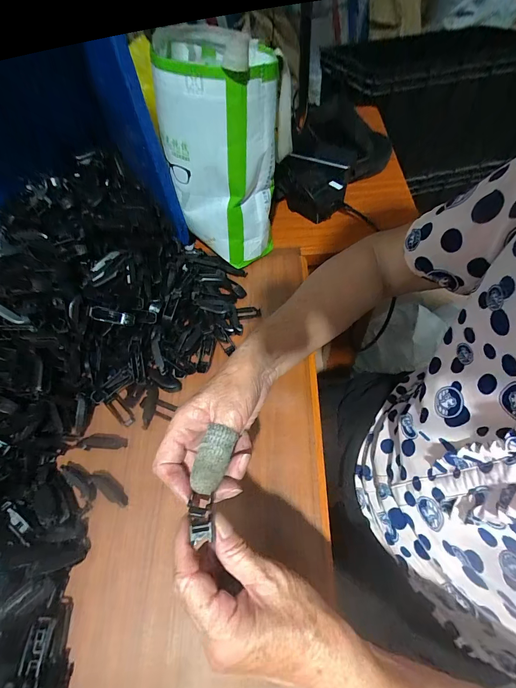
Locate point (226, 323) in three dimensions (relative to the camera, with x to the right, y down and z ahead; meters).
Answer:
(-0.046, -0.030, 0.461)

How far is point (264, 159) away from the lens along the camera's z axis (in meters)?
0.433

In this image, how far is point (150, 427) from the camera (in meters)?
0.400

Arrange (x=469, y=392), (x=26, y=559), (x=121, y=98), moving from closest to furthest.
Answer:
(x=469, y=392)
(x=26, y=559)
(x=121, y=98)

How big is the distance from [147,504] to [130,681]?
0.473 feet

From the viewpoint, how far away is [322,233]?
1.917 ft

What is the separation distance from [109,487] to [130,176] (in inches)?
20.41

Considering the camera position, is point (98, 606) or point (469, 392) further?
point (98, 606)

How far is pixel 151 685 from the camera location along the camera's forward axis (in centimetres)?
28.9

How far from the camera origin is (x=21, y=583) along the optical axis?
304mm

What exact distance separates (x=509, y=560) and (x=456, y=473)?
0.066 meters

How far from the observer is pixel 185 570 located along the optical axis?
0.207 metres

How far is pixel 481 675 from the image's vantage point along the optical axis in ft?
1.161

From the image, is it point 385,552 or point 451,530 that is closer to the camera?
point 451,530

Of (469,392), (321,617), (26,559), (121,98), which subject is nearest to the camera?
(321,617)

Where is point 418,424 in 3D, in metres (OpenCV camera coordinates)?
(0.165, 0.083, 0.328)

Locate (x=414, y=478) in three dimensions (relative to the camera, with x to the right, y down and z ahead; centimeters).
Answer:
(16.0, 13.8, 32.9)

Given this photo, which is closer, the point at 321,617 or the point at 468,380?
the point at 321,617

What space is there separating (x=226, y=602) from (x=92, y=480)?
237 millimetres

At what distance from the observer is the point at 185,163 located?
41.8cm

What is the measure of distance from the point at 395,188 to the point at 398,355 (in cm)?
55.6

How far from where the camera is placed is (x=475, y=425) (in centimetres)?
26.6

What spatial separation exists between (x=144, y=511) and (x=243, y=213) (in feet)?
1.338
